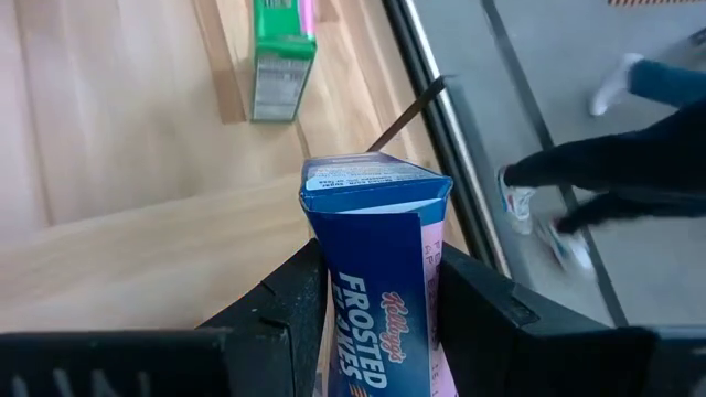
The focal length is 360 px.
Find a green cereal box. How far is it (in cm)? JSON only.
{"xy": [285, 40], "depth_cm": 23.5}
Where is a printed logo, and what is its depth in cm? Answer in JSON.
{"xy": [393, 303], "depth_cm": 8.9}
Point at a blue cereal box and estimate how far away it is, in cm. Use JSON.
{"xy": [373, 197], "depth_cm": 8.9}
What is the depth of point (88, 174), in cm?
29.0
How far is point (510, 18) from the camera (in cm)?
172.1
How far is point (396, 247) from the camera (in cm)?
8.6
